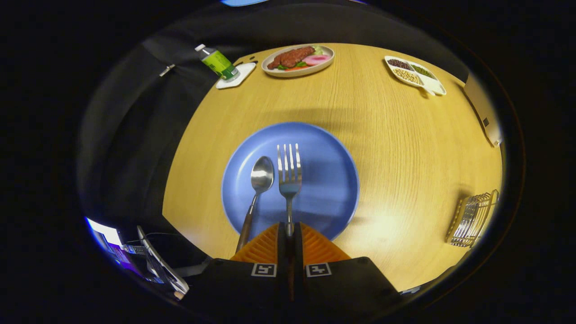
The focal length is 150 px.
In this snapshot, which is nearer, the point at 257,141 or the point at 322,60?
the point at 257,141

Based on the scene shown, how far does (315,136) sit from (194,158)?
301 millimetres

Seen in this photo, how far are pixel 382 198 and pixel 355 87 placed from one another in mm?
243

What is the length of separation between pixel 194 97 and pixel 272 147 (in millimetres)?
783

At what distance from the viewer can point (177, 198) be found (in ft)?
1.003

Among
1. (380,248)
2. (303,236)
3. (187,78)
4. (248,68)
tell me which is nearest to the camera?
(303,236)

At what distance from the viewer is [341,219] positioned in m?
0.168

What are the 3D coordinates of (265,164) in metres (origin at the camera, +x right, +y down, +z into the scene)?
(-0.040, -0.006, 0.227)

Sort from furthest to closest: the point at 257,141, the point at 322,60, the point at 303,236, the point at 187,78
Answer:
the point at 187,78, the point at 322,60, the point at 257,141, the point at 303,236

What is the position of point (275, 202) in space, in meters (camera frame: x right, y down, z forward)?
(-0.025, 0.059, 0.216)

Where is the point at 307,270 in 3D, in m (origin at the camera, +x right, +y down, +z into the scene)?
(0.008, 0.063, 0.060)

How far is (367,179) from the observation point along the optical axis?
191 millimetres

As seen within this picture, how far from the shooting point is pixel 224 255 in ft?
0.735

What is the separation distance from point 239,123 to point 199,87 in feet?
2.206

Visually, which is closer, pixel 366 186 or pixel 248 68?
pixel 366 186

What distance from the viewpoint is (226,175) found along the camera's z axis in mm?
223

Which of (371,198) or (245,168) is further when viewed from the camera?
(245,168)

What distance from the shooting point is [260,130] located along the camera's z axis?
226 millimetres

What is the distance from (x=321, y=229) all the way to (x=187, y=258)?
3.679 ft

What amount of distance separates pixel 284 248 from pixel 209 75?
0.983 m

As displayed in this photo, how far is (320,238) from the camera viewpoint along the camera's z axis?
107mm

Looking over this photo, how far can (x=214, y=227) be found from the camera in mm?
246

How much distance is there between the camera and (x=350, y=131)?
0.717 ft
